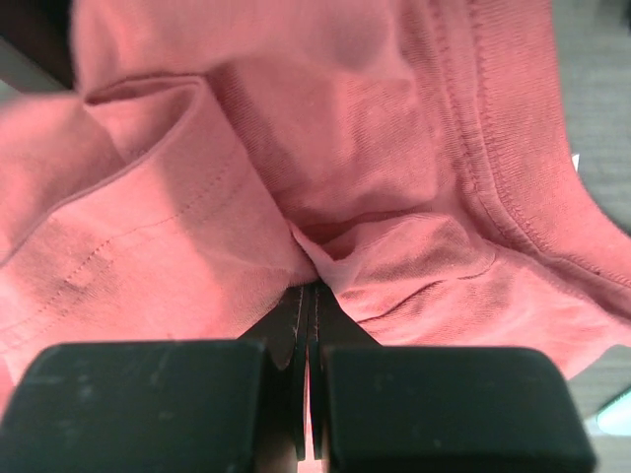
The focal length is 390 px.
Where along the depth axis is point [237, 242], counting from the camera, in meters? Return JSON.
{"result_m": 0.121}
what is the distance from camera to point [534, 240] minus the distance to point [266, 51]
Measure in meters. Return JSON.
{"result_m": 0.036}
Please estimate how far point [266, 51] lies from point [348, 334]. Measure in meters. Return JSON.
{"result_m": 0.073}
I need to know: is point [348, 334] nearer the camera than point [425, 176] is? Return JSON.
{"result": true}
